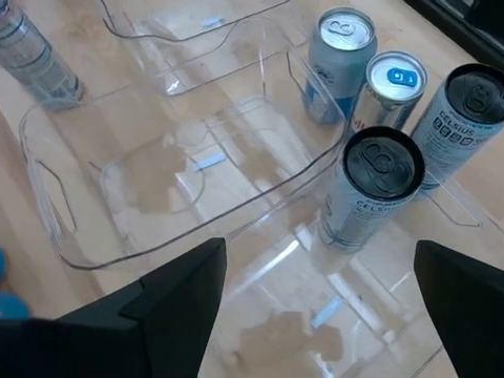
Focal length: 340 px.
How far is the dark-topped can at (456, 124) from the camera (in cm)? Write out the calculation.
True size ≈ 5.4 cm
Opposite edges: (432, 100), (480, 149)
Size in the image = √((480 - 432)² + (149 - 100)²) = 69 px
Distance from the camera = focal length × true size / size in the image = 340 × 5.4 / 69 = 26.6 cm
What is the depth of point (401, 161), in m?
0.225
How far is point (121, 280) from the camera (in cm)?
34.5
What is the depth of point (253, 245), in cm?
36.1
